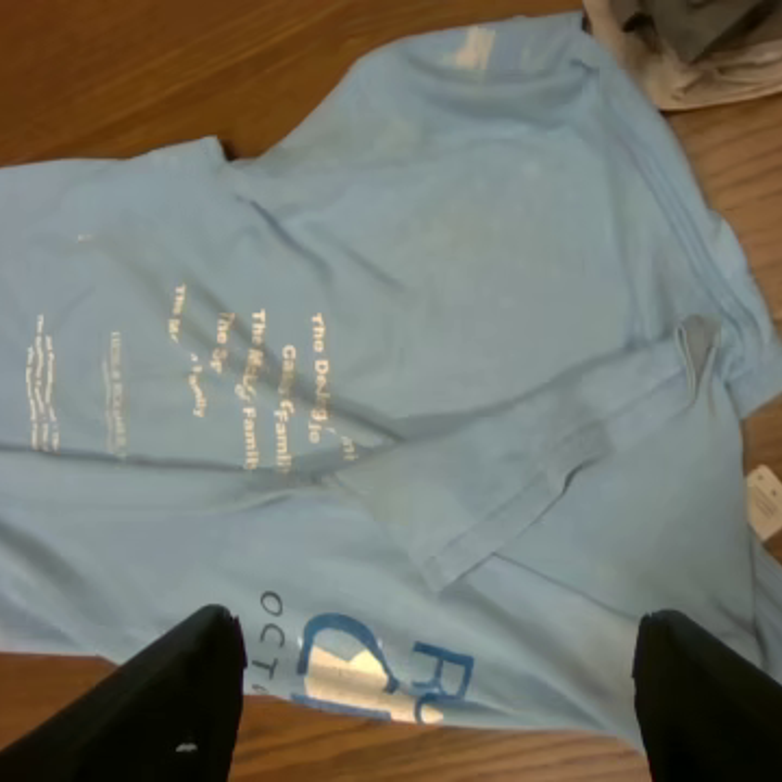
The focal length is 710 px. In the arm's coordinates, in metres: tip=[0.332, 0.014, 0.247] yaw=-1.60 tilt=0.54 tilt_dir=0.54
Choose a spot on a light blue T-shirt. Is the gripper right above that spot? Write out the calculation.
Light blue T-shirt: pixel (329, 387)
Where the gripper would land: (602, 473)
Error right in the picture ≈ -0.148 m
Error up in the picture ≈ 0.041 m
Picture right, in the arm's axes = (cos(yaw), sin(yaw)) = (cos(-1.60), sin(-1.60)) = (-0.029, -1.000)
Picture up, in the arm's axes = (-sin(yaw), cos(yaw)) = (1.000, -0.029)
Move = error right · picture right + error up · picture up = -0.148 · (-0.029, -1.000) + 0.041 · (1.000, -0.029) = (0.045, 0.147) m
Goal = tip + move = (0.332, 0.014) + (0.045, 0.147) = (0.377, 0.161) m
Distance to move = √(0.045² + 0.147²) = 0.154 m
Lined up (within 0.02 m)? 0.154 ≥ 0.02, so no
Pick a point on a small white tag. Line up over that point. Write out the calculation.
Small white tag: pixel (774, 507)
Where the gripper would land: (602, 473)
Error right in the picture ≈ 0.075 m
Error up in the picture ≈ -0.013 m
Picture right, in the arm's axes = (cos(yaw), sin(yaw)) = (cos(-1.60), sin(-1.60)) = (-0.029, -1.000)
Picture up, in the arm's axes = (-sin(yaw), cos(yaw)) = (1.000, -0.029)
Move = error right · picture right + error up · picture up = 0.075 · (-0.029, -1.000) + (-0.013) · (1.000, -0.029) = (-0.015, -0.075) m
Goal = tip + move = (0.332, 0.014) + (-0.015, -0.075) = (0.317, -0.061) m
Distance to move = √((-0.015)² + (-0.075)²) = 0.076 m
Lined up before moving (within 0.02 m)? 0.076 ≥ 0.02, so no
